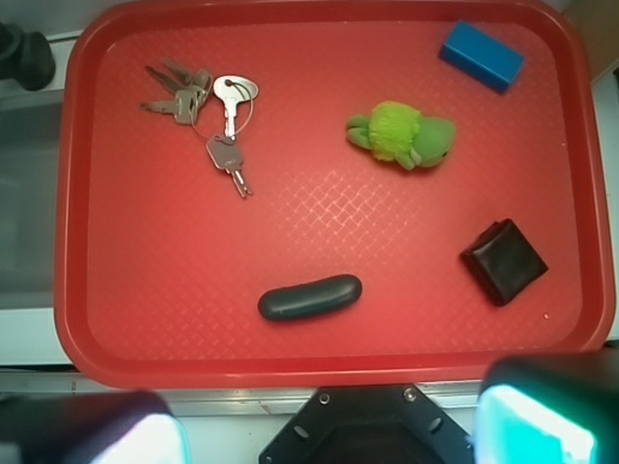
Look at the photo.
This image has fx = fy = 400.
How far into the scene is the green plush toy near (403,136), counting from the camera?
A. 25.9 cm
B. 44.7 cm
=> A.
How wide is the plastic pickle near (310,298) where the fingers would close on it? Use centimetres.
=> 2.2 cm.
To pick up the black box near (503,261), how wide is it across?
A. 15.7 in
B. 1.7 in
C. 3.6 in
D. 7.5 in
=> B.
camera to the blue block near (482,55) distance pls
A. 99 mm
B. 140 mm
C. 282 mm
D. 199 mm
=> C.
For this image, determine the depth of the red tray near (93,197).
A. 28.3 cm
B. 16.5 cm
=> A.
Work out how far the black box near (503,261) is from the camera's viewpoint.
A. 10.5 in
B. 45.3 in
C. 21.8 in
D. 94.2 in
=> A.
